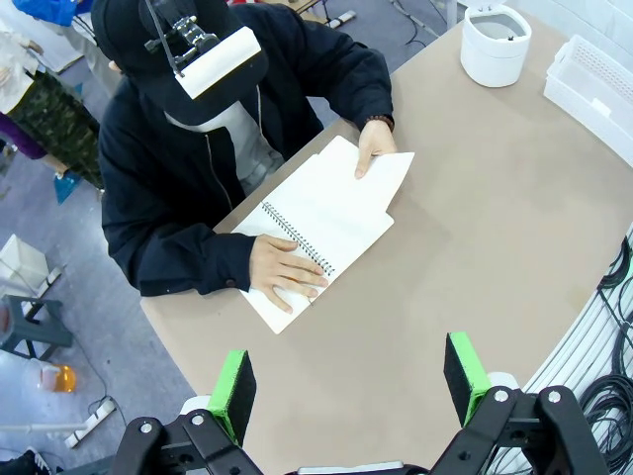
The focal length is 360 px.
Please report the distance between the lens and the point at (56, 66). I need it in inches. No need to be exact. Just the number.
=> 99
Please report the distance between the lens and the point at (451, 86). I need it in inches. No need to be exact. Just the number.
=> 27
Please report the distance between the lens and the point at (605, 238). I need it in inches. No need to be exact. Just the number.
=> 20
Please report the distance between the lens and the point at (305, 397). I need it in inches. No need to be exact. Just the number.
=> 22
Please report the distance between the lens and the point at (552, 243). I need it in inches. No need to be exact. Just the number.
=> 21
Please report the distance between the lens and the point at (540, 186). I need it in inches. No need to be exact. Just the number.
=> 22
